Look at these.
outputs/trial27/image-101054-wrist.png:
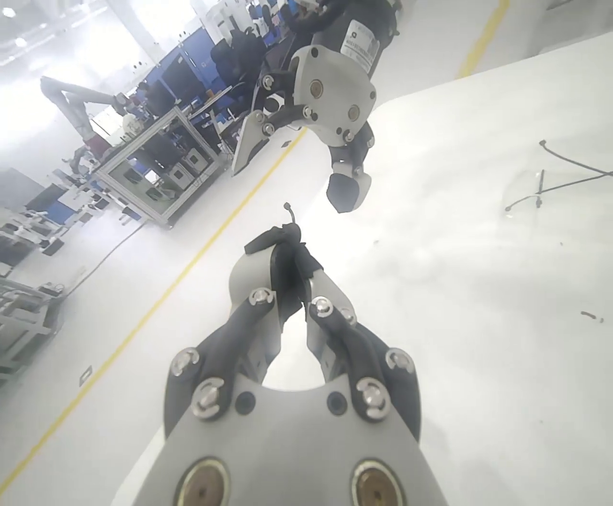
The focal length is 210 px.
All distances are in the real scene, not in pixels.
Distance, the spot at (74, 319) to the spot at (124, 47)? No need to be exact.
5.2m
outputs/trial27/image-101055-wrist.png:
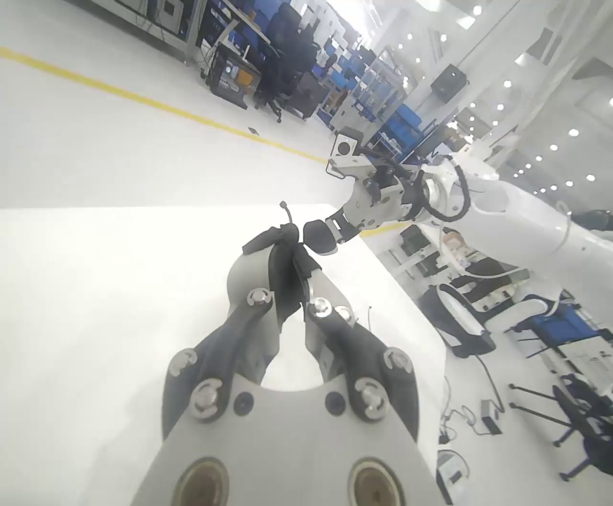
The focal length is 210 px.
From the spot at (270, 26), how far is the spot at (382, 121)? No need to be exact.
3.4m
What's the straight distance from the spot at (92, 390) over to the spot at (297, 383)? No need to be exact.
0.2m
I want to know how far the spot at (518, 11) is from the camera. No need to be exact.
3.6m
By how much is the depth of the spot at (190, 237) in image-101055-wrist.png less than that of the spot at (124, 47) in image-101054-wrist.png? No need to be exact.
3.9m
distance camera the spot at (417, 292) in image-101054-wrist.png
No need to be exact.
0.3m
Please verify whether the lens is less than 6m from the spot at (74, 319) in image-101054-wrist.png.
yes
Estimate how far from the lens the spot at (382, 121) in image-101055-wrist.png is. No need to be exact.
5.1m
